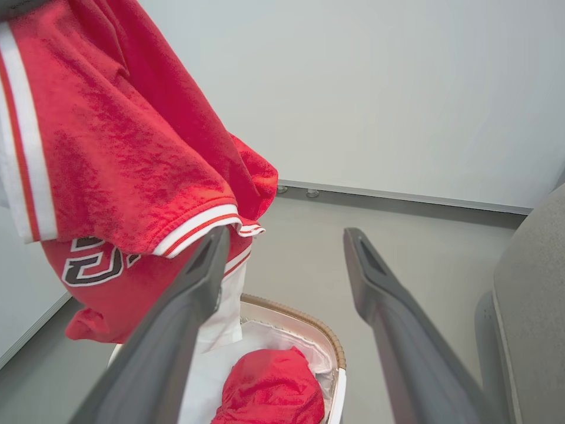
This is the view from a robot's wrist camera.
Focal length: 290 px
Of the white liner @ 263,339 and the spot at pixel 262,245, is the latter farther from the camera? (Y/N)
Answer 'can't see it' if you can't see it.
Y
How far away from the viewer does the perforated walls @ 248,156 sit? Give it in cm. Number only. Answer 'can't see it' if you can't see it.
can't see it
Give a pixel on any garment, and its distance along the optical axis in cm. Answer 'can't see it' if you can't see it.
110,136, 13.3 centimetres
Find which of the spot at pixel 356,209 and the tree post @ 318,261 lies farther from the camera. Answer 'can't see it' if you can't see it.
can't see it
